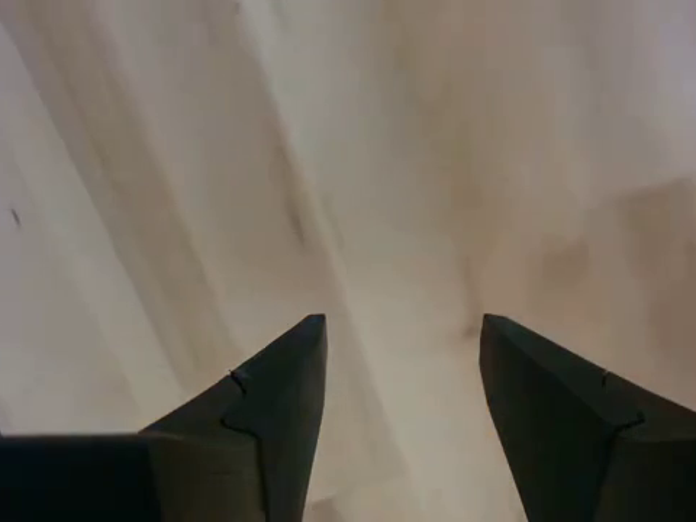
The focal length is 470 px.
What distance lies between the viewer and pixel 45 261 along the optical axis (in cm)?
16.8

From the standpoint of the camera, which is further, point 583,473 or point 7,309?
point 7,309

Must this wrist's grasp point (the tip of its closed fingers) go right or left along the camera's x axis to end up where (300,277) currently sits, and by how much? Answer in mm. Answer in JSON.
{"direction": "left", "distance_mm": 32}

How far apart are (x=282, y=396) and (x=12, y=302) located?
5.91 inches

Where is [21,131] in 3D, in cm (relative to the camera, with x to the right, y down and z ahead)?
(-10.8, -4.3, 16.0)

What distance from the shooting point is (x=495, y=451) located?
7.32 inches

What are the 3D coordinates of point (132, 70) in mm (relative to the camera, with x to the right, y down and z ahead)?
(-70, -62, 156)

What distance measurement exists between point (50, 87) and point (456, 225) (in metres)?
0.143

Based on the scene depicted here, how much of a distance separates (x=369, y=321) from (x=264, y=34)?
0.341 feet

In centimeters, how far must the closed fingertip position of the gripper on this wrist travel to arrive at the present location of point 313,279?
6.9

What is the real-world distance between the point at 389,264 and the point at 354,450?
7.5cm

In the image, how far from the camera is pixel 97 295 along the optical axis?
6.73 inches

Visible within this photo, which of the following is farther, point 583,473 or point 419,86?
point 419,86

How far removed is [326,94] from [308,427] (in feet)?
0.367

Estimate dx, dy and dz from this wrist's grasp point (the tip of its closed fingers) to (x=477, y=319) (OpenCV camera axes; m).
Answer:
(0.033, 0.003, 0.066)

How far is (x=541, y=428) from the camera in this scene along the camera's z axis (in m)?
0.077

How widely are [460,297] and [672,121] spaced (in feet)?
0.318

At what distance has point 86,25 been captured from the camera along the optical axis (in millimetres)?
153

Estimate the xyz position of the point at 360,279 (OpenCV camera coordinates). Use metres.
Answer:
(0.005, 0.007, 0.171)

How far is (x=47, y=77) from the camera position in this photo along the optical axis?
157 mm

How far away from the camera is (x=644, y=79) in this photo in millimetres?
158

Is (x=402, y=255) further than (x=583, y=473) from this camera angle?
Yes

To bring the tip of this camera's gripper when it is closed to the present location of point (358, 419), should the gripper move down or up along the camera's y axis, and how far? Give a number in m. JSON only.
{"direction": "down", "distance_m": 0.043}

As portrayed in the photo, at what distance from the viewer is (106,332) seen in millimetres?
174

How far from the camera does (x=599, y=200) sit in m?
0.166
